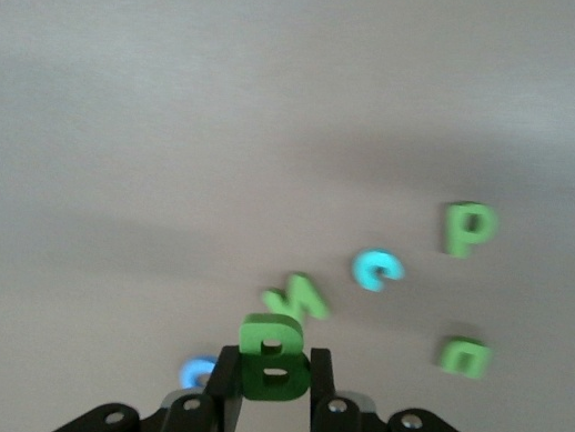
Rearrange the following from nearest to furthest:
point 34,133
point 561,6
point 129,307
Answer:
point 561,6 < point 34,133 < point 129,307

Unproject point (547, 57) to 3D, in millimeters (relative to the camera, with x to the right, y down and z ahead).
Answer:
(135, -82, 218)

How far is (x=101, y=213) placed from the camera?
25.5cm

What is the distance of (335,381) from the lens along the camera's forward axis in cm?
27.1

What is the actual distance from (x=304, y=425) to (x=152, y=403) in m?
0.10

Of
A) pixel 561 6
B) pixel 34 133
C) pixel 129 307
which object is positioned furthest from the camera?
pixel 129 307

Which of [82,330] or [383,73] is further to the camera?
[82,330]

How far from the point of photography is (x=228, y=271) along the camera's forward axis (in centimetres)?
25.8

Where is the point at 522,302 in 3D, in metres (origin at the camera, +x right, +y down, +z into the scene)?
(0.141, 0.052, 0.251)

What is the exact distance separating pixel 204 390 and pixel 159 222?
0.14 metres

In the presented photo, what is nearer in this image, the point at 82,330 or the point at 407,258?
the point at 407,258

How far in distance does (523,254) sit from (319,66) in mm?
158

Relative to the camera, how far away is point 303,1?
22.0cm

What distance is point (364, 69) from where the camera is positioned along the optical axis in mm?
226

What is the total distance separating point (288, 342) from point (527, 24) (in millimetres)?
198

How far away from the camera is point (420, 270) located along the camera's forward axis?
9.85 inches

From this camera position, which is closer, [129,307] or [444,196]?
[444,196]

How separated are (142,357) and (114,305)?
3.8 cm

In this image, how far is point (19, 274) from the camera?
26.7 centimetres

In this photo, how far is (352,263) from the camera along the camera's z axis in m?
0.25

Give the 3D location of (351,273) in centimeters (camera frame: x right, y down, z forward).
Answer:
(3.8, 3.4, 25.3)

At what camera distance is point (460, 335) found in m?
0.26

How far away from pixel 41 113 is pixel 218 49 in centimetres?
10.6
